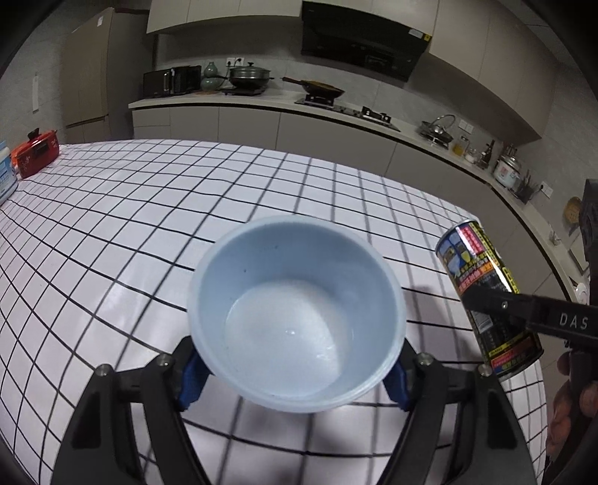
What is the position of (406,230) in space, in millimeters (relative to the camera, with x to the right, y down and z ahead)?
(156, -34, 285)

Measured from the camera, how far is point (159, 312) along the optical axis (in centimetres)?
15.3

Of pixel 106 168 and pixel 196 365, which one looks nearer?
pixel 196 365

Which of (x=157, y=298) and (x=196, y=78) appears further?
(x=196, y=78)

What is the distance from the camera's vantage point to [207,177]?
303mm

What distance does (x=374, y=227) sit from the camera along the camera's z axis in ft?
0.907

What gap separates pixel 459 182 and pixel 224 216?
173.7cm

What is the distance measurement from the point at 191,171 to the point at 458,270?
0.360 m

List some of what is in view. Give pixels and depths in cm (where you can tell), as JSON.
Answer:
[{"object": "kitchen counter", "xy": [261, 100], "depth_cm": 121.8}, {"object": "can", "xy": [474, 262], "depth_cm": 13.1}, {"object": "checked tablecloth", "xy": [149, 208], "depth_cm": 23.7}, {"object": "pale blue paper cup", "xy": [295, 309], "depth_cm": 11.7}, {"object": "white tub", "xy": [5, 172]}, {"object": "red box", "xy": [36, 153]}]

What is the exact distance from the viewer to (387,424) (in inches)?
4.61

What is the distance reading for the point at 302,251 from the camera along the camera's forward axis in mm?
116

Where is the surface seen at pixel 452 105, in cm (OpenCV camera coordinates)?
(139.2, -130.3, 128.3)

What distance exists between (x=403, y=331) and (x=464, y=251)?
11.4cm

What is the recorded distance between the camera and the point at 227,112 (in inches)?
50.25

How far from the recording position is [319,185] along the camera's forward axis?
33.0 centimetres

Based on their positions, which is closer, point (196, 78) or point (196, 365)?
point (196, 365)

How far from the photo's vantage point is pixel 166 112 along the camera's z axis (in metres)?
1.285

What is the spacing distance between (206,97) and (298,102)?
651mm
